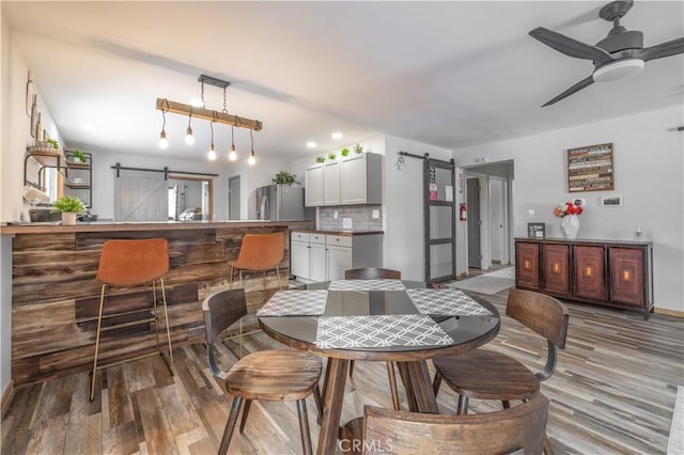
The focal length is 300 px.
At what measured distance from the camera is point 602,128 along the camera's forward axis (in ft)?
13.4

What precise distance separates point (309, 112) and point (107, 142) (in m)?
3.81

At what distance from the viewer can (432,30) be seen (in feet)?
6.88

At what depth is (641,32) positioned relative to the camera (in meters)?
1.97

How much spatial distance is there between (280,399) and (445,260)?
4795 mm

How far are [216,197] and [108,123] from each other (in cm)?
316

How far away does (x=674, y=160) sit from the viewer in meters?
3.55

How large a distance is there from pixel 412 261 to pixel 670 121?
3583mm

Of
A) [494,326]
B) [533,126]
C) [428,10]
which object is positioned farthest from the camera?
[533,126]

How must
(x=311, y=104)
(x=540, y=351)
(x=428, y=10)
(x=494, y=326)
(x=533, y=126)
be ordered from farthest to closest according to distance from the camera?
(x=533, y=126) > (x=311, y=104) > (x=540, y=351) > (x=428, y=10) > (x=494, y=326)

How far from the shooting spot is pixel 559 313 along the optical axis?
4.41 feet

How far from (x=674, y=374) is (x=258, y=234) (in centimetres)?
353

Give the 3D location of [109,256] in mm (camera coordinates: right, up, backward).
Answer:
(-1608, -203, -2098)

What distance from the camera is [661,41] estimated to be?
7.33 ft

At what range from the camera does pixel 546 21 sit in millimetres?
2020

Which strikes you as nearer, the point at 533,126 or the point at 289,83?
the point at 289,83

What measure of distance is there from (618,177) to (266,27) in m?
4.59

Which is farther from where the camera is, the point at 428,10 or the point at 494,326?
the point at 428,10

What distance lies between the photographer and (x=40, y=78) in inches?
109

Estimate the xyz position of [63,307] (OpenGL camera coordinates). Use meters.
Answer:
(-2.07, -0.59, -2.25)

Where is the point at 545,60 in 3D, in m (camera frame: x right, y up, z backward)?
(1.68, 1.38, -2.50)

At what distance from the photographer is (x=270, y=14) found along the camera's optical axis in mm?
1924

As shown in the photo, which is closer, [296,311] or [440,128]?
[296,311]
